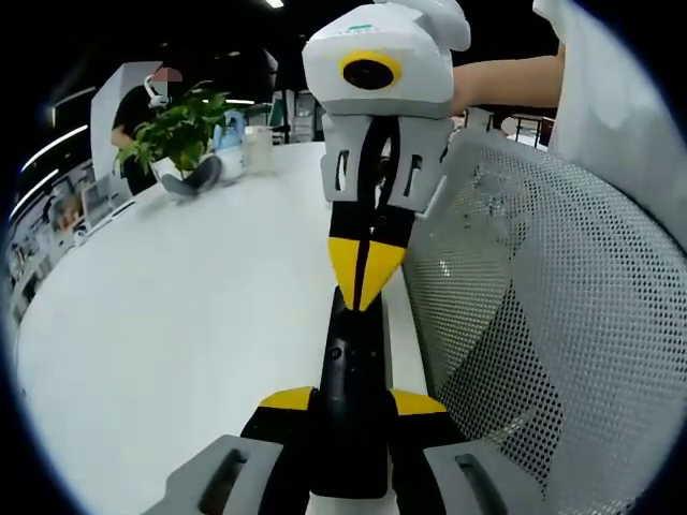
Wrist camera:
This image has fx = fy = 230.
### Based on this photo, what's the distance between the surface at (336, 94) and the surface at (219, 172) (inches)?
21.7 in

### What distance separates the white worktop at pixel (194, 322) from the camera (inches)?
6.2 in

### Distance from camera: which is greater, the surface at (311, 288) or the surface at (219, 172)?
The surface at (219, 172)

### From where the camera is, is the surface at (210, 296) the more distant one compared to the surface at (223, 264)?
No

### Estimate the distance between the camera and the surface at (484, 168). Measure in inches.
7.1 in

